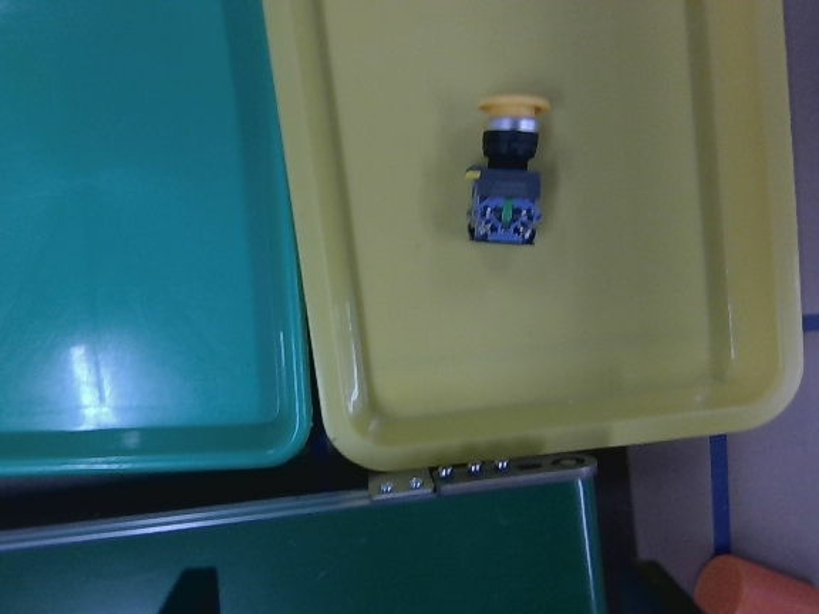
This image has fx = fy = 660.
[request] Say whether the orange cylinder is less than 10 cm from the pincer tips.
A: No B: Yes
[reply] A
